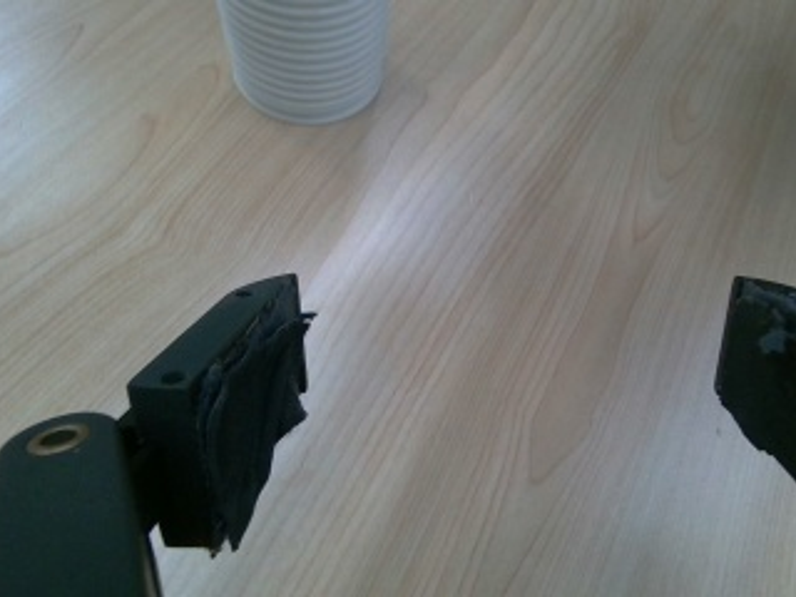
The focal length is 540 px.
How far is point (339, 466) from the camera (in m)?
0.193
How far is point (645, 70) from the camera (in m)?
0.317
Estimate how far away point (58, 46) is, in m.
0.252
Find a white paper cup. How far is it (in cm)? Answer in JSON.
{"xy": [304, 43], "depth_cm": 21.7}
